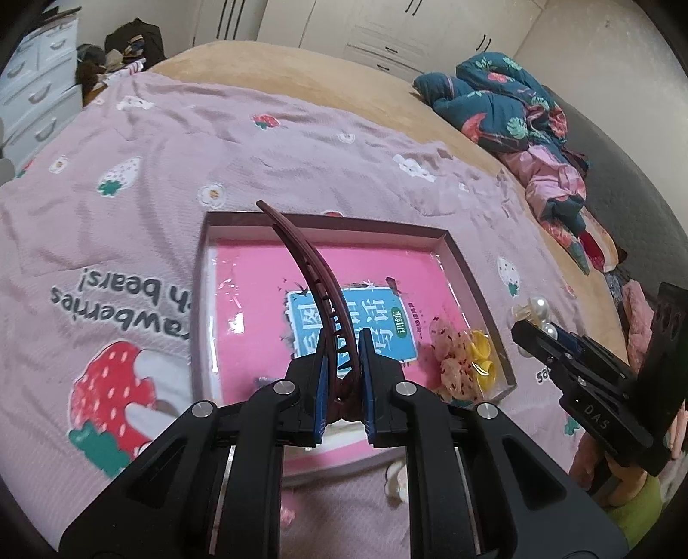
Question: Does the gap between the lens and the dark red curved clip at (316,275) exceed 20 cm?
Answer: Nope

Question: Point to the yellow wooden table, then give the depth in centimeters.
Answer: This photo doesn't show any yellow wooden table.

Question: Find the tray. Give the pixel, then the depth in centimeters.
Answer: (467,275), 31.4 cm

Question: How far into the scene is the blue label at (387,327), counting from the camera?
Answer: 25.9 cm

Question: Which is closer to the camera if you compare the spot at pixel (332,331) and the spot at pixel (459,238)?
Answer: The spot at pixel (332,331)

